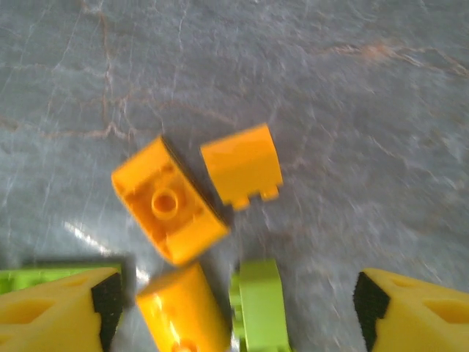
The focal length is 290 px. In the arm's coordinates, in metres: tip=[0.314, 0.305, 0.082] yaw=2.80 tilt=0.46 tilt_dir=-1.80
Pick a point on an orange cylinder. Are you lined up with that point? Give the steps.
Orange cylinder: at (178, 306)
Spot straight below the gripper: (244, 237)
Offset right in the image ≈ -0.030 m
Offset up in the image ≈ -0.027 m
Image right, in the arm's axes = (cos(yaw), sin(yaw)) = (cos(2.80), sin(2.80)) = (-0.942, 0.335)
Image up, in the arm's axes = (-sin(yaw), cos(yaw)) = (-0.335, -0.942)
Move = offset right · image right + offset up · image up = -0.030 · (-0.942, 0.335) + (-0.027) · (-0.335, -0.942) = (0.037, 0.015) m
Target = tip + move = (0.314, 0.305) + (0.037, 0.015) = (0.351, 0.320) m
Length of the move = √(0.037² + 0.015²) = 0.040 m
Lined up (within 0.02 m)? 0.040 ≥ 0.02, so no
